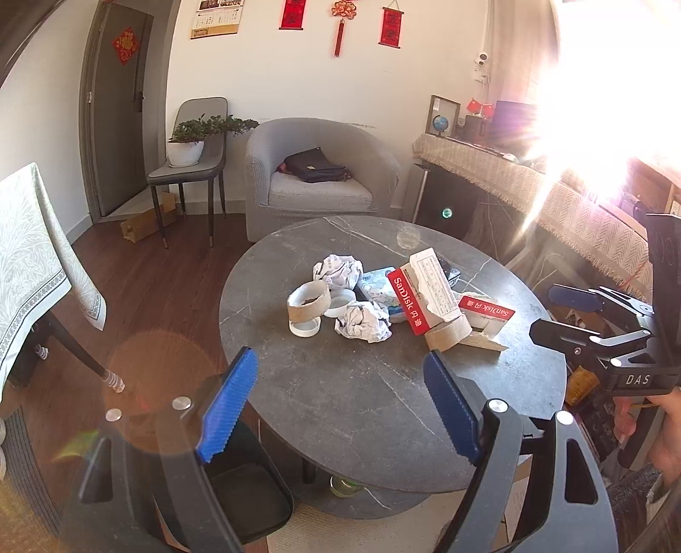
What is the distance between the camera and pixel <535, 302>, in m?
Approximately 0.358 m.

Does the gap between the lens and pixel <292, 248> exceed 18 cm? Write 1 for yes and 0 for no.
1

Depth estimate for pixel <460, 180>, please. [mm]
I'd say 1497 mm.

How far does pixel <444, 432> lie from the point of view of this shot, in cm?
The depth is 18.1 cm.

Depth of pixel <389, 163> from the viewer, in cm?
Roughly 109.1 cm.

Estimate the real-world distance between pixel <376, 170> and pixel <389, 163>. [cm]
About 8.9 cm.

